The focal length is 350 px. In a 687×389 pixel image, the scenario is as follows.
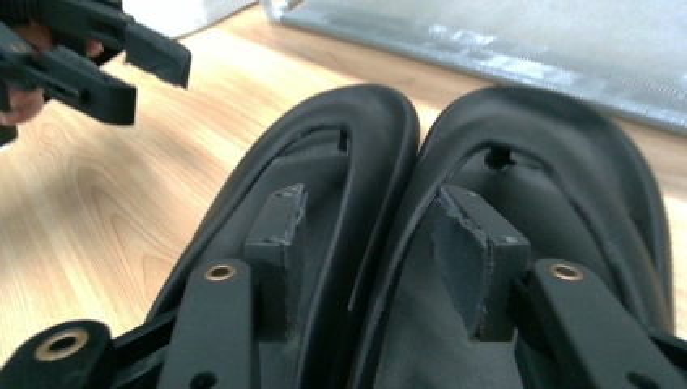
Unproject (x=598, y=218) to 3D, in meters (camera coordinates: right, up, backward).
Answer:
(0.093, -0.009, -0.126)

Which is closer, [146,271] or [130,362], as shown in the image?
[130,362]

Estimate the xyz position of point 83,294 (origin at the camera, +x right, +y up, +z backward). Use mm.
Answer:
(-170, -66, -229)

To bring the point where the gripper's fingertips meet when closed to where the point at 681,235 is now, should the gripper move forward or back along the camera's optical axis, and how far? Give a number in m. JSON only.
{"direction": "forward", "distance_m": 0.047}

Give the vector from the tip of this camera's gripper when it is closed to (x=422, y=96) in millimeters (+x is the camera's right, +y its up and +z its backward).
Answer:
(49, 78, -145)

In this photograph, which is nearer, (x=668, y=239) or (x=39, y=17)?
(x=668, y=239)

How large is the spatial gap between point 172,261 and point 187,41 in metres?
0.305

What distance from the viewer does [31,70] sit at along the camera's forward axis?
6.06 inches

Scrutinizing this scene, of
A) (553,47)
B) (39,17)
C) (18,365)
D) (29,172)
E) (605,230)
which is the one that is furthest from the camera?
(29,172)

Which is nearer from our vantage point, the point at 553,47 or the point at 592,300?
the point at 592,300

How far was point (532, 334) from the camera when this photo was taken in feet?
0.211

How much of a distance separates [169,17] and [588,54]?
42.1 centimetres

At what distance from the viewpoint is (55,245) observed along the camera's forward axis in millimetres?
263

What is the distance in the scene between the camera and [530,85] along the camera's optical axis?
0.230 meters

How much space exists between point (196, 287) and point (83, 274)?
9.21 inches

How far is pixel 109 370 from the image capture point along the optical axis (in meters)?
0.055

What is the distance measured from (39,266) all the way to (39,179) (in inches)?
4.44

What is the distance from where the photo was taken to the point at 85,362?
0.164 ft

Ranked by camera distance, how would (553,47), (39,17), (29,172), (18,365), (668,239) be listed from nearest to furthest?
(18,365) < (668,239) < (39,17) < (553,47) < (29,172)

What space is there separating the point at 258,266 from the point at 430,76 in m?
0.238

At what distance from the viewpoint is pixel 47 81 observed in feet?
0.518

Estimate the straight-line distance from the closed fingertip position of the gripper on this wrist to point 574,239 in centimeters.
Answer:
7.9

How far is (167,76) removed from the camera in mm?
214

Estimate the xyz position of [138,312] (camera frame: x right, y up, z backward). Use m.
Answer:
(-0.122, -0.071, -0.209)

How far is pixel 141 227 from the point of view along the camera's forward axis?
251mm

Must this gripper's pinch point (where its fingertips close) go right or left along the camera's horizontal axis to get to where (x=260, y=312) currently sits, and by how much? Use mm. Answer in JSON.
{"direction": "left", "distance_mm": 25}

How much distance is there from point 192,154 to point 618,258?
0.278 m
